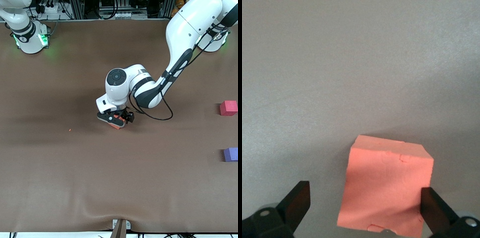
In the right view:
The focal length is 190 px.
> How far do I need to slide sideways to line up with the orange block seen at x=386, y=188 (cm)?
right: 1.6 cm
